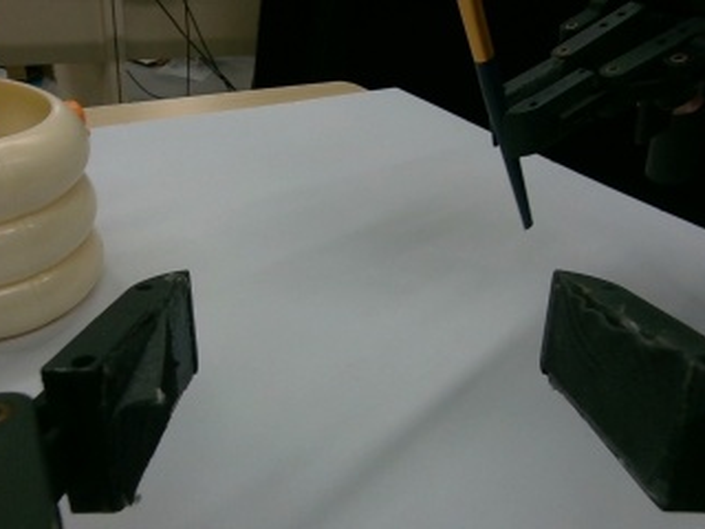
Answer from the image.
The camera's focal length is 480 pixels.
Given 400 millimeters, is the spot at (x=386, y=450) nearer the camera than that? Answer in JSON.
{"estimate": true}

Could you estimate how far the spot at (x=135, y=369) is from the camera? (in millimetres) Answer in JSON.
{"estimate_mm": 71}

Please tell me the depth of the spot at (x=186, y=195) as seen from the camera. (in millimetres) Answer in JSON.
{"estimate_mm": 360}

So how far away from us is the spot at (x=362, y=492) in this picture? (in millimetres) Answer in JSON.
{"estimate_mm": 205}

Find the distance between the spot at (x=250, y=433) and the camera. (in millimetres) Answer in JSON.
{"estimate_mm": 215}

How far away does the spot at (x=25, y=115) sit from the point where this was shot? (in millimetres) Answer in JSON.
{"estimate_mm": 236}

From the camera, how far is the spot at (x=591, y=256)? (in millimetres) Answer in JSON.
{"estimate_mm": 408}

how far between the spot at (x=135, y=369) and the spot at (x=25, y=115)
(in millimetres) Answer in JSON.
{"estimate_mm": 232}

